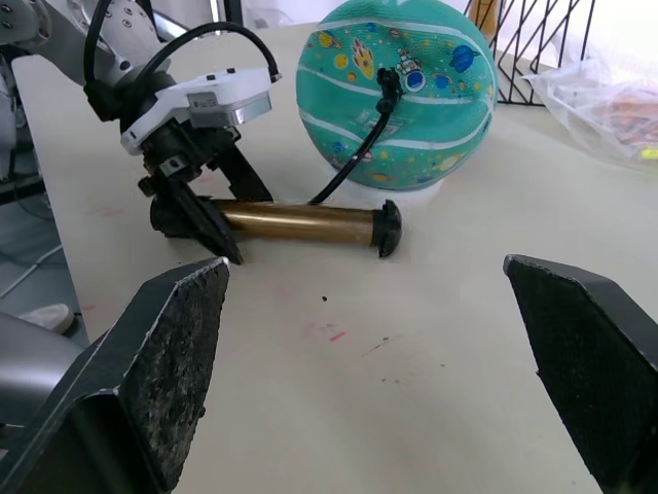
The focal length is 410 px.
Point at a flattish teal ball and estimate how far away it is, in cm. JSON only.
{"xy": [439, 54], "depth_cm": 32.6}
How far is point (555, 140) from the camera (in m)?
0.477
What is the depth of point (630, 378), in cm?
6.2
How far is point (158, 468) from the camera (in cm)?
6.4
